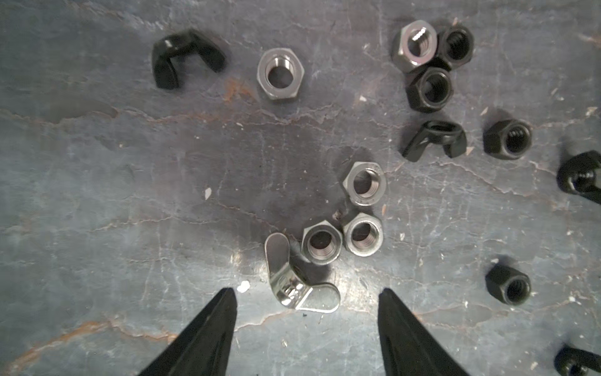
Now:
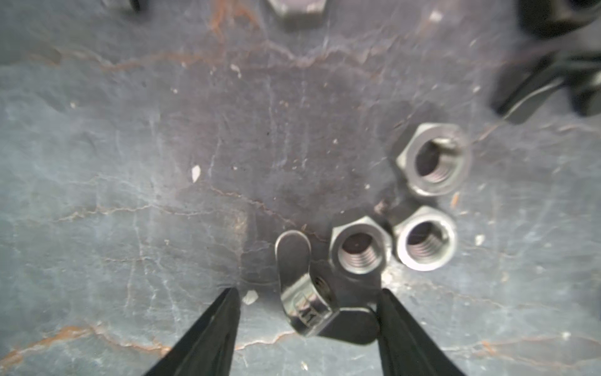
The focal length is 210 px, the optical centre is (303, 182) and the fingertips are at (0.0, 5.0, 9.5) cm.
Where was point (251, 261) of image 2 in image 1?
[245, 257]
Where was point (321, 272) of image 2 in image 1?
[296, 263]
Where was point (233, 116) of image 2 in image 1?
[236, 154]
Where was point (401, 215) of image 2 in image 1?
[348, 220]
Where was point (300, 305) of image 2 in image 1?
[283, 284]
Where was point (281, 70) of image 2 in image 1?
[270, 126]
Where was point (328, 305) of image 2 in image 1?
[303, 283]
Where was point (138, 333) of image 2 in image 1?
[149, 323]
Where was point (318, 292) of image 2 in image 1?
[296, 275]
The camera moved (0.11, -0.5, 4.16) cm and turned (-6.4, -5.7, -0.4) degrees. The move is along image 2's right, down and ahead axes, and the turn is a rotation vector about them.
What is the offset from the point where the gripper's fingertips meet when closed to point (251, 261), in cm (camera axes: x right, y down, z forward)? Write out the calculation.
Same point in image 1: (245, 257)
Lens distortion: small
With the camera's turn undone = (245, 257) rotated by (6.4, 5.7, 0.4) degrees = (268, 230)
Parallax in y = 230 - 261 = -31 px
Pixels from centre = 230 - 182 = 48 px
Depth = (focal length * move down - pixels from centre * move ahead) / parallax = (210 * (-0.5) - 48 * 4.16) / (-31) = (-105 - 199.68) / (-31) = -304.68 / (-31) = 9.8 cm
Right of the camera: about -2.5 cm
Down from the camera: about 3.4 cm
Offset = (right, down, depth) - fingertips = (-2.5, 3.4, 9.8) - (0.0, 5.0, 9.5) = (-2.5, -1.6, 0.3) cm
Between the fingers? maybe
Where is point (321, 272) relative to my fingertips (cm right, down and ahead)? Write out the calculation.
Same point in image 1: (296, 263)
Lens distortion: small
With the camera's turn undone = (296, 263) rotated by (6.4, 5.7, 0.4) degrees = (316, 237)
Parallax in y = 237 - 272 = -35 px
Pixels from centre = 237 - 182 = 55 px
Depth = (focal length * move down - pixels from centre * move ahead) / parallax = (210 * (-0.5) - 55 * 4.16) / (-35) = (-105 - 228.8) / (-35) = -333.8 / (-35) = 9.5 cm
Right of the camera: about 0.8 cm
Down from the camera: about 3.8 cm
Offset = (right, down, depth) - fingertips = (0.8, 3.8, 9.5) - (0.0, 5.0, 9.5) = (0.8, -1.2, 0.0) cm
Between the fingers? maybe
